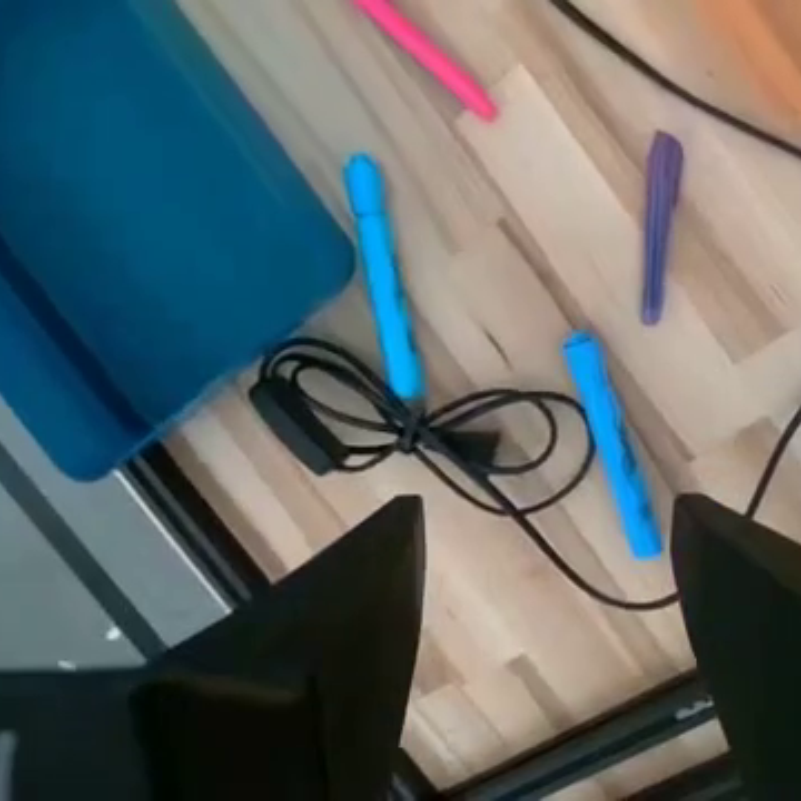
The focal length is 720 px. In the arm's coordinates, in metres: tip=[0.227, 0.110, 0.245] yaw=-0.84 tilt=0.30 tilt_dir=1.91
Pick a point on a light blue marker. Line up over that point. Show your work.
Light blue marker: at (584, 352)
Going straight down, the gripper lands at: (656, 325)
Error right in the image ≈ -0.033 m
Error up in the image ≈ -0.012 m
Image right, in the arm's axes = (cos(yaw), sin(yaw)) = (cos(-0.84), sin(-0.84)) = (0.667, -0.745)
Image up, in the arm's axes = (-sin(yaw), cos(yaw)) = (0.745, 0.667)
Move = error right · image right + error up · image up = -0.033 · (0.667, -0.745) + (-0.012) · (0.745, 0.667) = (-0.031, 0.017) m
Target = tip + move = (0.227, 0.110) + (-0.031, 0.017) = (0.196, 0.127) m
Length of the move = √((-0.031)² + 0.017²) = 0.035 m
Lined up already (within 0.02 m)? 0.035 ≥ 0.02, so no
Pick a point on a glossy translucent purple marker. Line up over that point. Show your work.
Glossy translucent purple marker: at (668, 154)
Going straight down, the gripper lands at: (656, 325)
Error right in the image ≈ 0.002 m
Error up in the image ≈ 0.079 m
Image right, in the arm's axes = (cos(yaw), sin(yaw)) = (cos(-0.84), sin(-0.84)) = (0.667, -0.745)
Image up, in the arm's axes = (-sin(yaw), cos(yaw)) = (0.745, 0.667)
Move = error right · image right + error up · image up = 0.002 · (0.667, -0.745) + 0.079 · (0.745, 0.667) = (0.060, 0.051) m
Target = tip + move = (0.227, 0.110) + (0.060, 0.051) = (0.287, 0.161) m
Length of the move = √(0.060² + 0.051²) = 0.079 m
Lined up already (within 0.02 m)? 0.079 ≥ 0.02, so no
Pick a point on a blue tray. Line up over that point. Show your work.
Blue tray: at (34, 136)
Going straight down, the gripper lands at: (656, 325)
Error right in the image ≈ -0.340 m
Error up in the image ≈ 0.099 m
Image right, in the arm's axes = (cos(yaw), sin(yaw)) = (cos(-0.84), sin(-0.84)) = (0.667, -0.745)
Image up, in the arm's axes = (-sin(yaw), cos(yaw)) = (0.745, 0.667)
Move = error right · image right + error up · image up = -0.340 · (0.667, -0.745) + 0.099 · (0.745, 0.667) = (-0.153, 0.319) m
Target = tip + move = (0.227, 0.110) + (-0.153, 0.319) = (0.074, 0.429) m
Length of the move = √((-0.153)² + 0.319²) = 0.354 m
Lined up already (within 0.02 m)? 0.354 ≥ 0.02, so no
